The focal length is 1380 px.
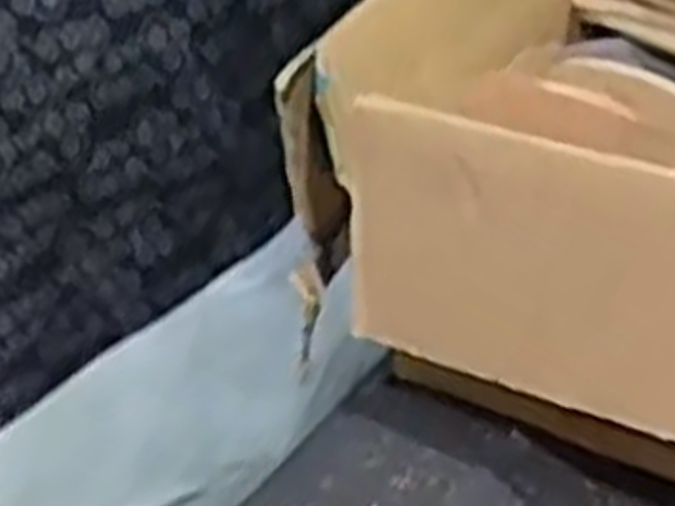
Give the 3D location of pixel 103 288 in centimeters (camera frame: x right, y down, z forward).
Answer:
(-13.8, 2.2, 83.9)

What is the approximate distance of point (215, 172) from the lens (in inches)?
34.74

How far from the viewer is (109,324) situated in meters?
0.854

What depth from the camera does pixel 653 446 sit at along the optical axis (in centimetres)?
61.6

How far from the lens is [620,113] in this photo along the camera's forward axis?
2.335 feet

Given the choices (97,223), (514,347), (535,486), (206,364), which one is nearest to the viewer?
(514,347)

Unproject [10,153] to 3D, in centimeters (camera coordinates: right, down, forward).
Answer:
(-17.3, -5.2, 76.5)

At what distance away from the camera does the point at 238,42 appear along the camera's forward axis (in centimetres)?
87.5

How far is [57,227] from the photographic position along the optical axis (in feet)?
2.641

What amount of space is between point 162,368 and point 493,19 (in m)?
0.310

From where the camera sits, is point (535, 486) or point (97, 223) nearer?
point (535, 486)

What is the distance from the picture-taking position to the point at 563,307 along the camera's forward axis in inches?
23.49

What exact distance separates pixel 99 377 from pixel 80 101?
0.177 meters

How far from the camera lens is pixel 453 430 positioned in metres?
0.701

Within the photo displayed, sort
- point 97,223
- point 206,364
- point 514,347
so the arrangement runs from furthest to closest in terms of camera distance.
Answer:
1. point 206,364
2. point 97,223
3. point 514,347

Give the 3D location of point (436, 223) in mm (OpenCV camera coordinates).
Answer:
(45, -13, 623)

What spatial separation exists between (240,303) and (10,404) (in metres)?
0.184

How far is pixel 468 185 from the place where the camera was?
60.9cm

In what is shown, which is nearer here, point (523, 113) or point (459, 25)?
point (523, 113)

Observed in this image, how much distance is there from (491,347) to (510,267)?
4.1cm

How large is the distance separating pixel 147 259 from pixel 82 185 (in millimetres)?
68

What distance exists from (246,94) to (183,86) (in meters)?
0.055
